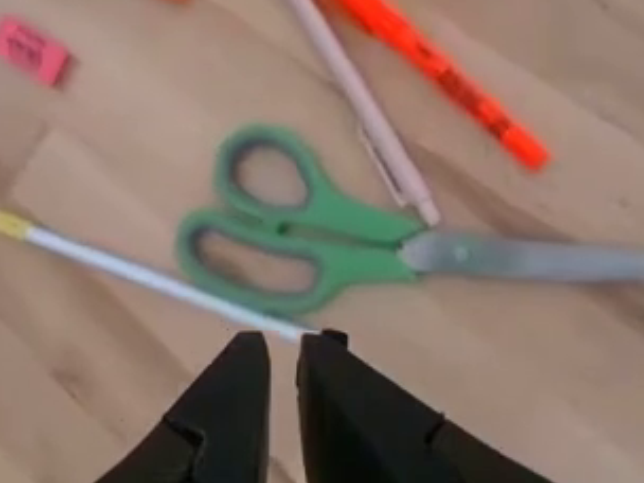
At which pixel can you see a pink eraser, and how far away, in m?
(32, 51), 0.320 m

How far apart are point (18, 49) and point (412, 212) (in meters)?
0.206

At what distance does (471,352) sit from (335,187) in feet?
0.275

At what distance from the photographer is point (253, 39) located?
0.303 metres

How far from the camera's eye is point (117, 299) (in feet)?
1.010

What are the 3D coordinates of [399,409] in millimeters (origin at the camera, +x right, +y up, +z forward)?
(8, -19, 80)

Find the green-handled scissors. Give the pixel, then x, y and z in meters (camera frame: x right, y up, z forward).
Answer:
(346, 242), at (0.009, 0.000, 0.283)

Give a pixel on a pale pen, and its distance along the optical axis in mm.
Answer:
(346,73), 289 mm

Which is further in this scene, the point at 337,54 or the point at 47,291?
the point at 47,291

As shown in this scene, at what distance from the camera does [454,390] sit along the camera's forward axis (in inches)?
10.88

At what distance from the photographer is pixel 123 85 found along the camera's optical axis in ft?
1.032

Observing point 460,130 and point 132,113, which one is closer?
point 460,130

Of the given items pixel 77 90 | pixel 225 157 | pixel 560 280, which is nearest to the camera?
pixel 560 280

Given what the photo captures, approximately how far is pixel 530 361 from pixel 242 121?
0.152 m

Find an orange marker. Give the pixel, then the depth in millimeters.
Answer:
(420, 51), 282 millimeters

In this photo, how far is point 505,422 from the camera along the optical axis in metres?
0.272

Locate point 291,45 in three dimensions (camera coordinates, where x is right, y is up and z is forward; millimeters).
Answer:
(-14, 85, 299)

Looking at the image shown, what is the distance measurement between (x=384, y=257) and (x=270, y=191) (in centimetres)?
5.7

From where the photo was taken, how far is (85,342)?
1.017 ft

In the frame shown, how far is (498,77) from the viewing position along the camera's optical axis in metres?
0.281

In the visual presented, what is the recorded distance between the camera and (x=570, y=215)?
0.272m
